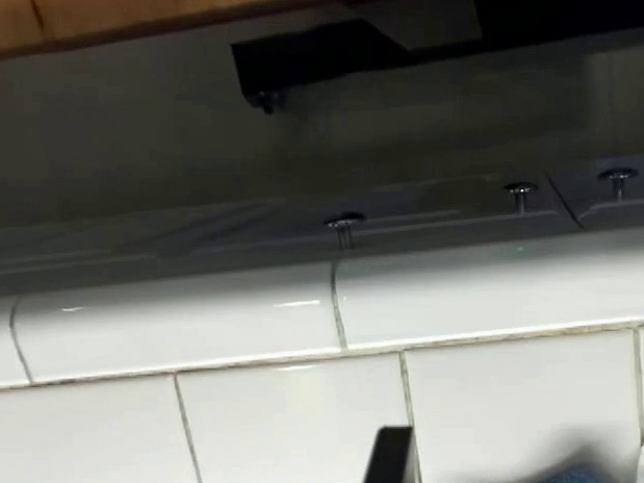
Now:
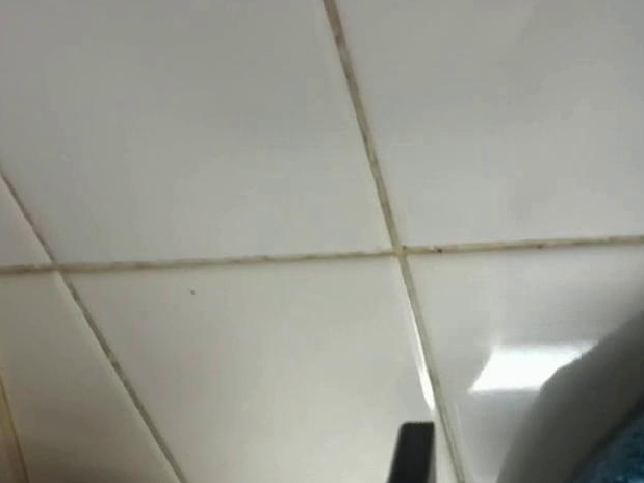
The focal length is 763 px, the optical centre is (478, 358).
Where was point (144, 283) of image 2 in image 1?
out of view
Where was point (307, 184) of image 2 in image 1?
out of view
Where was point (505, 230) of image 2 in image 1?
out of view
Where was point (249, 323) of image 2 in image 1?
out of view
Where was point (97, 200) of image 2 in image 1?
out of view
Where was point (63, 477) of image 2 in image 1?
out of view
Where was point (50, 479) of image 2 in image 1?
out of view
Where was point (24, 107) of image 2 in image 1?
out of view
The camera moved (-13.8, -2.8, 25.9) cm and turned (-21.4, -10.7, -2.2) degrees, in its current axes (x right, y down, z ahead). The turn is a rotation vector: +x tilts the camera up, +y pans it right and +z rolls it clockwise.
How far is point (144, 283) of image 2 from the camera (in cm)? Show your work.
In image 1: out of view, so can't triangulate
Estimated depth ~ 23.1 cm
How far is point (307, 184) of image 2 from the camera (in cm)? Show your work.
In image 1: out of view, so can't triangulate
Estimated depth ~ 19.6 cm
